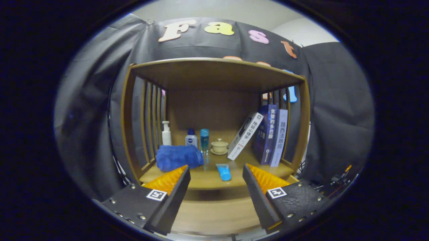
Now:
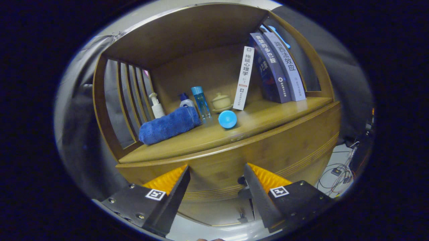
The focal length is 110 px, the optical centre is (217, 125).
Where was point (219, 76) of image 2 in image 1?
[225, 121]
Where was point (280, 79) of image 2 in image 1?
[267, 150]
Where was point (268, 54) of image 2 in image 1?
[270, 130]
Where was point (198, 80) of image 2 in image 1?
[206, 118]
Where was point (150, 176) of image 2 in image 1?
hidden
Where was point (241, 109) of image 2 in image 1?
[233, 159]
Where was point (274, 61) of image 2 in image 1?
[271, 137]
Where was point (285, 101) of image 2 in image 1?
[263, 164]
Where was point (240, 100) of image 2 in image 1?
[234, 154]
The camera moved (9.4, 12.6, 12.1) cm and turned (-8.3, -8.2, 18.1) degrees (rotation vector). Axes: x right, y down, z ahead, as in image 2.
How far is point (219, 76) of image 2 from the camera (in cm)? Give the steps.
In image 1: (225, 121)
Lens distortion: too large to triangulate
Depth by eye ≈ 46.5 cm
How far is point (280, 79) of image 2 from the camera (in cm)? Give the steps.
In image 1: (267, 150)
Lens distortion: too large to triangulate
Depth by eye ≈ 23.4 cm
